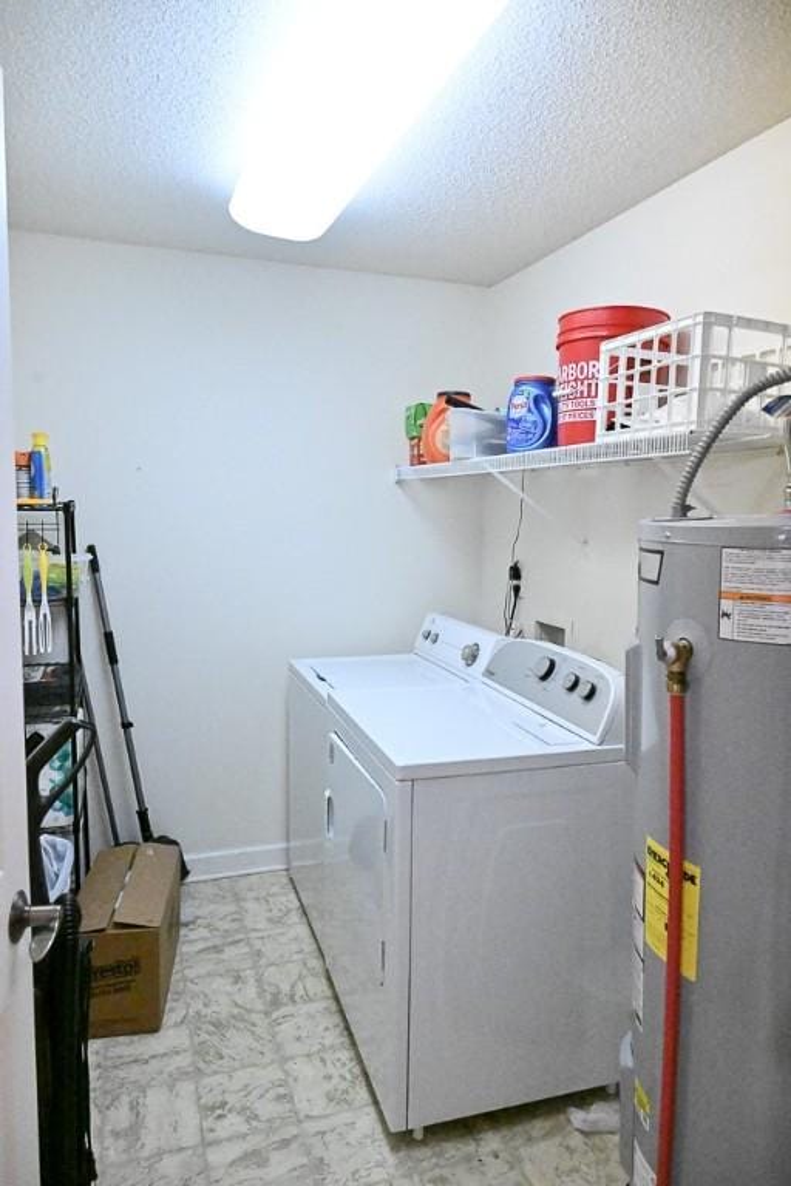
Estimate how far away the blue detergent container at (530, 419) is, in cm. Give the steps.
Endpoints: (529, 375), (529, 451)
True size ~ 21.3 cm
Size in pixels = 451 - 375 = 76 px
Focal length ~ 770 px
Distance from the camera = focal length * true size / size in pixels = 770 * 21.3 / 76 = 215.8 cm
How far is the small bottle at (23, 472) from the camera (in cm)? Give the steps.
Endpoints: (22, 450), (23, 501)
True size ~ 16.1 cm
Size in pixels = sqrt((23 - 22)**2 + (501 - 450)**2) = 51 px
Distance from the camera = focal length * true size / size in pixels = 770 * 16.1 / 51 = 243.1 cm
